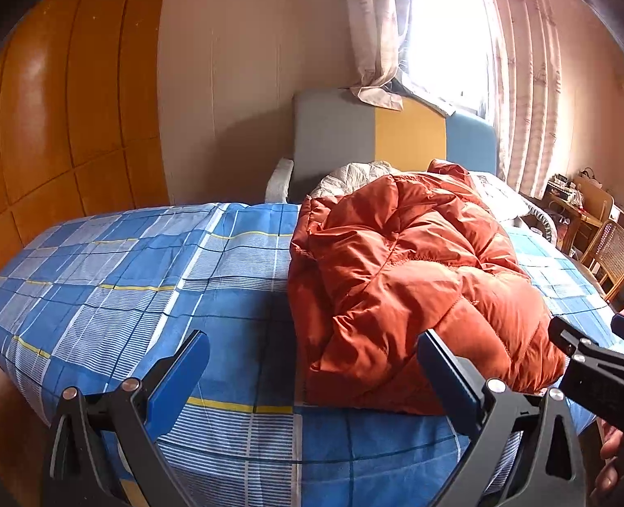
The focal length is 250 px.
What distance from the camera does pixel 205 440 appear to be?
155 mm

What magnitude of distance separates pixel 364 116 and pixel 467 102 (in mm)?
812

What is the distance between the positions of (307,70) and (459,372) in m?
1.512

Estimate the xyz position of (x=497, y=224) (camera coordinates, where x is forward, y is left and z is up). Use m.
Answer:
(0.262, -0.239, 0.040)

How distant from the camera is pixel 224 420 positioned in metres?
0.174

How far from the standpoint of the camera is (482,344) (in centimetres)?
14.3

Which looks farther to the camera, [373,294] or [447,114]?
[447,114]

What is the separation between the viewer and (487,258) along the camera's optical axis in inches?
8.79

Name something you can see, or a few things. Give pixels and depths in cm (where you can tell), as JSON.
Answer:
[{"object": "wooden wardrobe", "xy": [46, 132]}, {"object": "blue plaid bed", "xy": [148, 284], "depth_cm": 32.7}]

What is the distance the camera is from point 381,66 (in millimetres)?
926

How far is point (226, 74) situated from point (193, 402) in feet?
5.219

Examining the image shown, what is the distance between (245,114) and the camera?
1.285 meters

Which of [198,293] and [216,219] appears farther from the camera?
[216,219]

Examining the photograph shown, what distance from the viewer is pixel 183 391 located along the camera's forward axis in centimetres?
7.8

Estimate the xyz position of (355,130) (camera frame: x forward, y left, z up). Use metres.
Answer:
(1.050, -0.196, 0.563)

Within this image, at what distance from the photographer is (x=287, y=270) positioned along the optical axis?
0.366 metres

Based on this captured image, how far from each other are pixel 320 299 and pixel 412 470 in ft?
0.586

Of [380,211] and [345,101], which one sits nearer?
[380,211]
